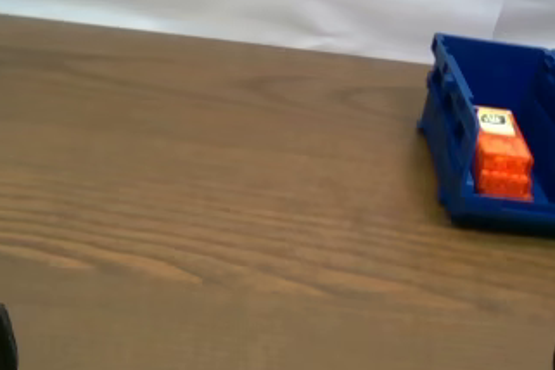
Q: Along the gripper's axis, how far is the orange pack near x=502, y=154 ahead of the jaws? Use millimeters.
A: About 286 millimeters.
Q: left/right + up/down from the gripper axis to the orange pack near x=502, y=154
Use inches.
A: Right by 5.6 inches; down by 4.5 inches.
